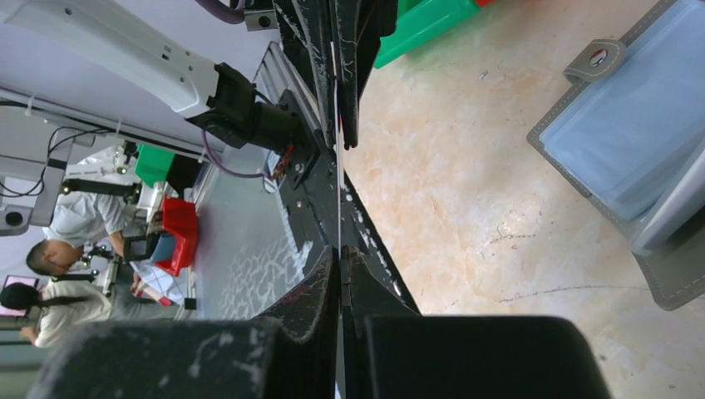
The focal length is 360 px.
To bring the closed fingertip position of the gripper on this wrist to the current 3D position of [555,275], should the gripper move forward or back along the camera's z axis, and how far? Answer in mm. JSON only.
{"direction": "forward", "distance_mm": 61}

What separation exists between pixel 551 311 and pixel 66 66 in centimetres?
82.8

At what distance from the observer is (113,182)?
1.28m

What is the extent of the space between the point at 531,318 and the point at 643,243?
191 millimetres

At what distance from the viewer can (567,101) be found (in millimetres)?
219

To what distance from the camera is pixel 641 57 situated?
19.1 cm

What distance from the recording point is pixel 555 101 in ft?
0.76

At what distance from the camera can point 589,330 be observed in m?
0.19

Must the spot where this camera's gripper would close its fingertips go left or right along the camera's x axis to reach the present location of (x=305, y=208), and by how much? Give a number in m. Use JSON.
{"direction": "left", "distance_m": 0.056}

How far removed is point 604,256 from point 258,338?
0.21 m

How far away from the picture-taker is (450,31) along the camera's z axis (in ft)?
1.06

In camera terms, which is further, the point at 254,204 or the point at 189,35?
the point at 189,35

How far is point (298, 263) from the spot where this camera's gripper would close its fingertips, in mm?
310

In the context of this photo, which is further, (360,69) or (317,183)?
(317,183)

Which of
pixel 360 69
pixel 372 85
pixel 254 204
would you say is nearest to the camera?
pixel 360 69

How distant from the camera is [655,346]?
168 mm

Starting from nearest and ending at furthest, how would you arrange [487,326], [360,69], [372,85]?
[487,326] < [360,69] < [372,85]

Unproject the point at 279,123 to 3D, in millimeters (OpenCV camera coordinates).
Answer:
(-103, -111, 508)

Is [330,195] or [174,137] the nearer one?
[330,195]

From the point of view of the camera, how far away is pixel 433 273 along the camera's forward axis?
28.4cm

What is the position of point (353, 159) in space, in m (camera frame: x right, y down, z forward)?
(0.001, -0.048, 0.409)

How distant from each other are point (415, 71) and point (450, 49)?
0.04 metres

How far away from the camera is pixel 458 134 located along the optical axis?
0.955 ft

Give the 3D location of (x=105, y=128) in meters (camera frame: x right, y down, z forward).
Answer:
(-0.506, -0.150, 0.727)

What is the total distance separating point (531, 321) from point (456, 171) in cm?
26.2

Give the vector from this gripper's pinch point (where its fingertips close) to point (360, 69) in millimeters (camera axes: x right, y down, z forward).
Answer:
(8, -83, 19)

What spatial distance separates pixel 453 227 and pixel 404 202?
0.203ft
